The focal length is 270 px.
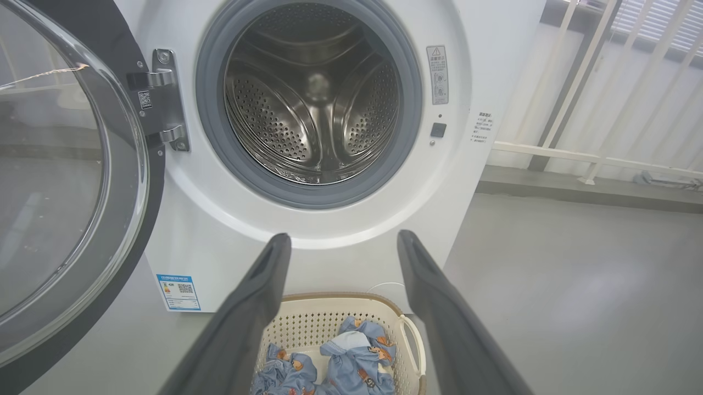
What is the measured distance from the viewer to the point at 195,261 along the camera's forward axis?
0.496 meters

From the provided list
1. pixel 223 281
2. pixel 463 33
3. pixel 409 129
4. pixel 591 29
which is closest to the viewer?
pixel 463 33

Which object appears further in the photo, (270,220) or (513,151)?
(513,151)

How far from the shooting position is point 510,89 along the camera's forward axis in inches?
15.02

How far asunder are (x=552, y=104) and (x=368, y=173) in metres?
1.310

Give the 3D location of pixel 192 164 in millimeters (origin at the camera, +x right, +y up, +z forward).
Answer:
(-238, 37, 412)

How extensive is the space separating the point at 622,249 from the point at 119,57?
1497 millimetres

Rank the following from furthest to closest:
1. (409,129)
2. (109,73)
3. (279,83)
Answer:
(279,83) → (409,129) → (109,73)

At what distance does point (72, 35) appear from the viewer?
0.206m

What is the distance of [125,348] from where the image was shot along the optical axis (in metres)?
0.505

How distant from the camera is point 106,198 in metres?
0.279

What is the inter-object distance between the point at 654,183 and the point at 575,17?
3.323 ft

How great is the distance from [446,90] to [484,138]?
0.097 meters

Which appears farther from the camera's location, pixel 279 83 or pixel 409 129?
pixel 279 83

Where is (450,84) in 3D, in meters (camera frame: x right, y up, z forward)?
(0.142, 0.149, 0.387)

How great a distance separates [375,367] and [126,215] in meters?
0.416

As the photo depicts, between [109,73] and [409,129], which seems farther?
[409,129]

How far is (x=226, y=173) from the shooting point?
42.7cm

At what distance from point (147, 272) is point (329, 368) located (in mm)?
518

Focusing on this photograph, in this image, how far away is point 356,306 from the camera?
20.93 inches

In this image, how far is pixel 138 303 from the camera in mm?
593

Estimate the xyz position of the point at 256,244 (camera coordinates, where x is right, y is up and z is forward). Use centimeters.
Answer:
(-16.5, -9.8, 48.4)

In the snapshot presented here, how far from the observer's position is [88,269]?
0.897ft
